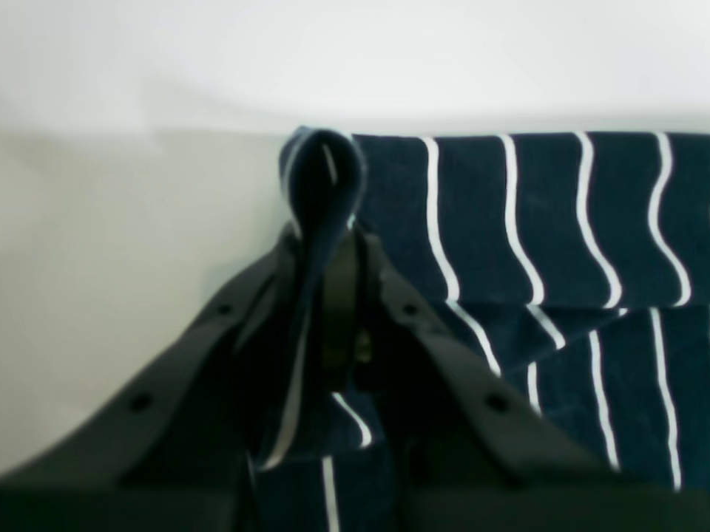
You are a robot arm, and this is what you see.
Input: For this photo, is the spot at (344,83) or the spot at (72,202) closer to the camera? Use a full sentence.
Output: In the depth comparison of the spot at (344,83) and the spot at (72,202), the closer one is the spot at (72,202).
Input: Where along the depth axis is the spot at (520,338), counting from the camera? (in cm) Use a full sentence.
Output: Along the camera's viewing axis, the spot at (520,338) is 15.3 cm out.
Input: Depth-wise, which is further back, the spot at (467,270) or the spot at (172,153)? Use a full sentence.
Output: Given the spot at (467,270) and the spot at (172,153), the farther one from the lens is the spot at (467,270).
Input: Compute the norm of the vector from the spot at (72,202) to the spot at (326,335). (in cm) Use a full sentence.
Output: The real-world distance between the spot at (72,202) and the spot at (326,335) is approximately 9.2 cm.
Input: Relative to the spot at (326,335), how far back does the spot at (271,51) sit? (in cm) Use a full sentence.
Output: The additional distance from the camera to the spot at (271,51), beyond the spot at (326,335), is 3.8 cm.
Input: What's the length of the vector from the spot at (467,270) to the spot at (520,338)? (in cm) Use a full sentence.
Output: As the crow flies, the spot at (467,270) to the spot at (520,338) is 3.4 cm.
